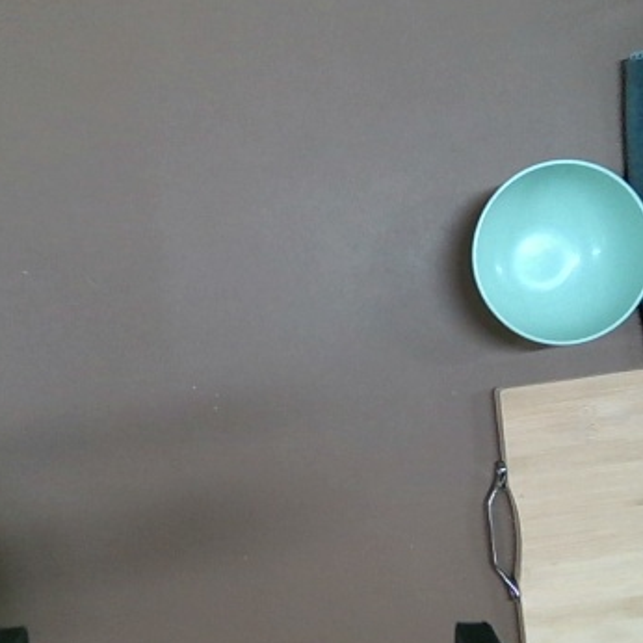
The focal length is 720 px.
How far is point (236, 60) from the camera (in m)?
0.56
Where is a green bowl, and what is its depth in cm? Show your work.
Location: (562, 251)
Edges: (564, 160), (564, 344)
Size in pixels = 344 − 160 = 184 px
Actual size ≈ 13.6 cm
Depth = focal length × actual size / size in pixels = 720 × 13.6 / 184 = 53.2 cm
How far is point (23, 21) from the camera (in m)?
0.56
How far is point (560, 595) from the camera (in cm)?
58.5
